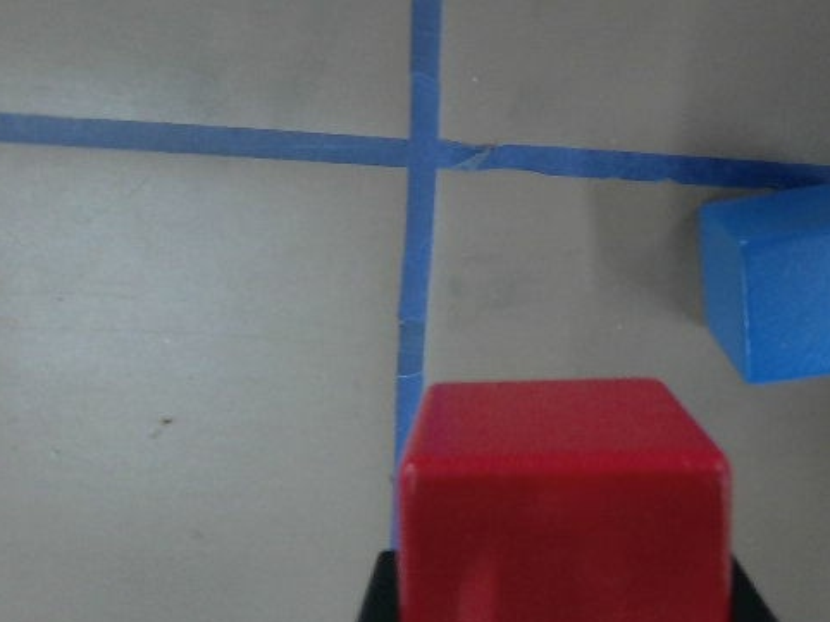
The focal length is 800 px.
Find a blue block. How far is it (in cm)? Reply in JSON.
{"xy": [801, 262], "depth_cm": 23.9}
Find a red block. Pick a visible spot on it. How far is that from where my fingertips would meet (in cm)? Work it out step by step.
Where the fingertips would meet: pixel (551, 590), depth ≈ 16.0 cm
Red block: pixel (563, 560), depth ≈ 12.0 cm
Ahead = object depth - fingertip depth = 12.0 - 16.0 = -4.0 cm
Right of the fingertips ≈ -0.1 cm
Down from the fingertips ≈ -1.9 cm
Distance = √(ahead² + right² + down²) = √((-4.0)² + (-0.1)² + (-1.9)²) = 4.4 cm
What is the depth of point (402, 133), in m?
0.274
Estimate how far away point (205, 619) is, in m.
0.340
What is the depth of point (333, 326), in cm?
29.7
